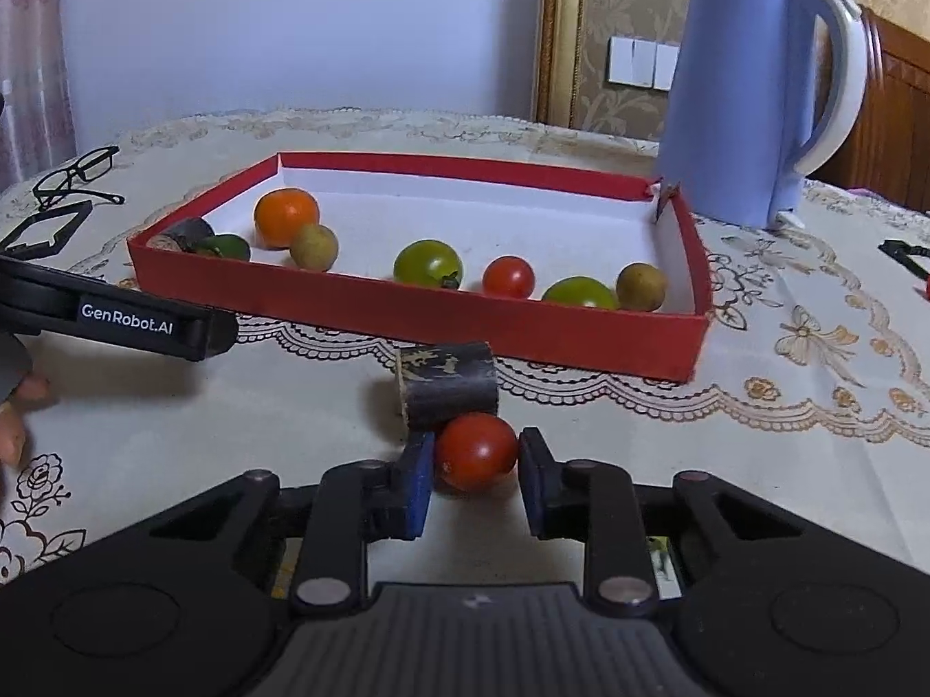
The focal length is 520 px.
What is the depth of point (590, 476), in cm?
9.6
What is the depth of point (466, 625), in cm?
5.1
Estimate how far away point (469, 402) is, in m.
0.17
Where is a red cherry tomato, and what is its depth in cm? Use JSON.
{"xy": [478, 452], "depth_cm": 13.3}
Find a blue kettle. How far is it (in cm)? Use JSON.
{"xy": [736, 100], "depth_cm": 35.5}
